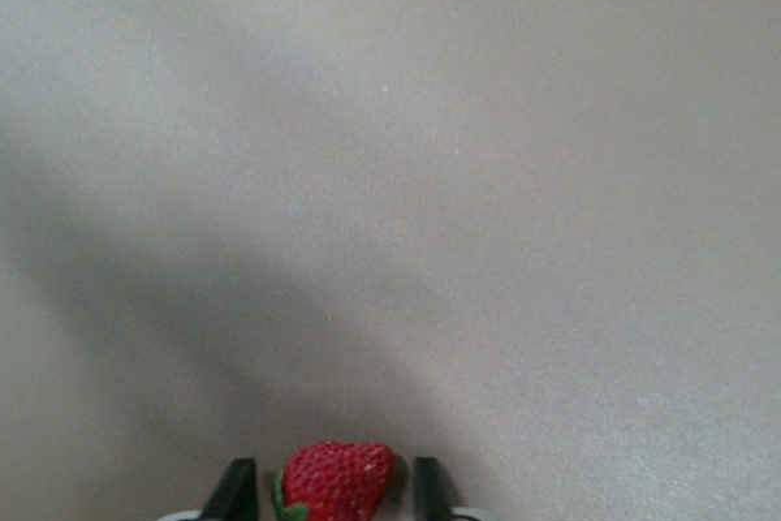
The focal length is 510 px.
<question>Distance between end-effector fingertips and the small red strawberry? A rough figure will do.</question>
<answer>Roughly 26 mm.</answer>
